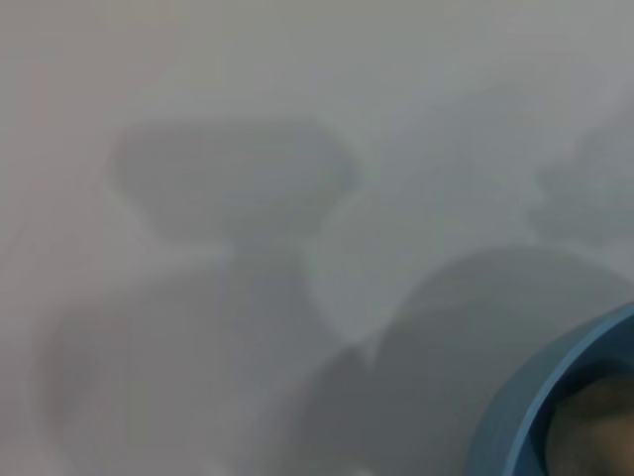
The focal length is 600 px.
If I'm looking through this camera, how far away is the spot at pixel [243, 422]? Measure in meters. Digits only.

0.247

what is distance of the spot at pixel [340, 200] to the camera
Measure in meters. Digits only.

0.279

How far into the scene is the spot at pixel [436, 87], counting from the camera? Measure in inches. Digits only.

11.7

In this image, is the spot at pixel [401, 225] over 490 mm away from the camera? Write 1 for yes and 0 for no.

0

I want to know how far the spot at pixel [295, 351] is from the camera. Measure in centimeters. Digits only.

25.5

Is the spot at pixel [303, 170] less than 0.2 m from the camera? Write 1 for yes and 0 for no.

0

